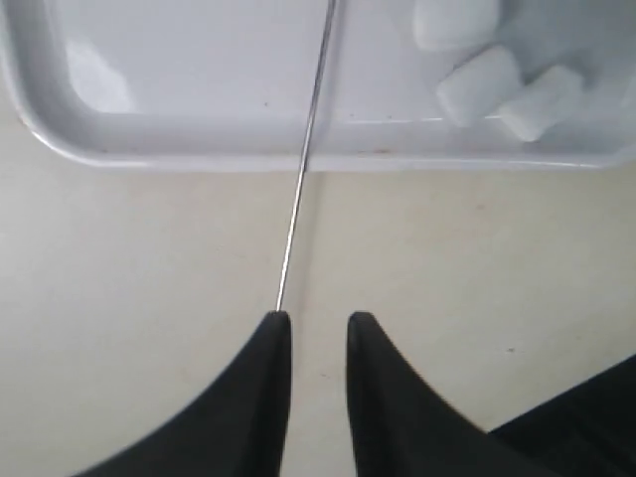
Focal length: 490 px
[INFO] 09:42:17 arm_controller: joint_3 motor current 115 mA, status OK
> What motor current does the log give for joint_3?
115 mA
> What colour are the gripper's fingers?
black
> Find the distance between the skewer at <303, 168> and the camera. Use metres.
Looks like 0.207 m.
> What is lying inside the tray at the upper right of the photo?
small white blocks
> How far does the spot at pixel <170, 447> lie from the point of view of this shot, in metres?
0.063 m, roughly.
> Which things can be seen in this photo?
a tray, small blocks, a thin rod, gripper fingers
> Distance from camera: which is greater, the spot at pixel <194, 222> or the spot at pixel <405, 22>?
The spot at pixel <194, 222>, by depth.
